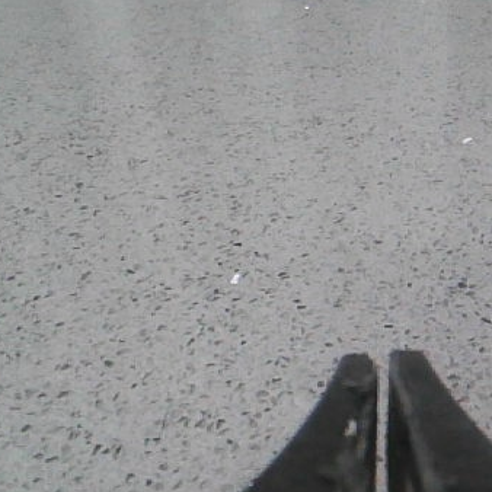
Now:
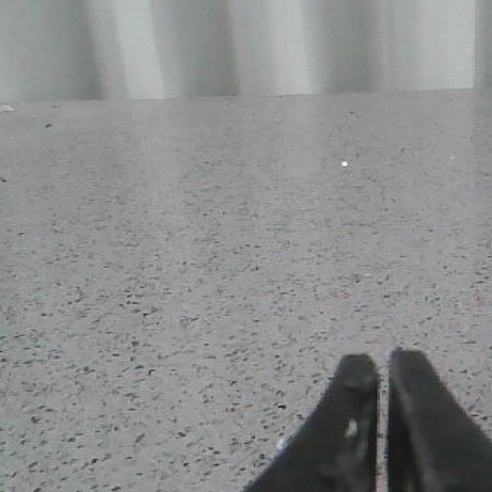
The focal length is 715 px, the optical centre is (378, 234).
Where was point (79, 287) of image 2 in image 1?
[18, 130]
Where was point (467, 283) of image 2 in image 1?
[436, 124]
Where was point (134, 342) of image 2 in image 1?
[79, 184]
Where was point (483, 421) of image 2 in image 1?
[449, 254]
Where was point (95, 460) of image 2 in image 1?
[38, 297]
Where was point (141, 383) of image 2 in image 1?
[87, 223]
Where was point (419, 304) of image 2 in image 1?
[385, 145]
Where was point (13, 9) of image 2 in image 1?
out of view
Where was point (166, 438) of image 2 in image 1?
[114, 275]
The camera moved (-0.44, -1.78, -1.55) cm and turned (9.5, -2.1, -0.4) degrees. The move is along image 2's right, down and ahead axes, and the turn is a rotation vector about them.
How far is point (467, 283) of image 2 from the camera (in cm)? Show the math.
Match in image 1: (436, 124)
Lens distortion: small
With the camera's turn undone = (436, 124) rotated by (-9.5, 2.1, 0.4) degrees = (462, 244)
Shift in y = 244 − 283 = -39 px
Pixels from centre = 244 − 234 = 10 px
Depth = (focal length × move down − pixels from centre × move ahead) / shift = (715 × (-1.78) − 10 × (-1.55)) / (-39) = (-1272.7 − (-15.5)) / (-39) = -1257.2 / (-39) = 32.2 cm
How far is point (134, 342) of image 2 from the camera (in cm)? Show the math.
Match in image 1: (79, 184)
Lens distortion: small
With the camera's turn undone = (79, 184) rotated by (-9.5, 2.1, 0.4) degrees = (109, 301)
Shift in y = 301 − 342 = -41 px
Pixels from centre = 301 − 234 = 67 px
Depth = (focal length × move down − pixels from centre × move ahead) / shift = (715 × (-1.78) − 67 × (-1.55)) / (-41) = (-1272.7 − (-103.85)) / (-41) = -1168.85 / (-41) = 28.5 cm
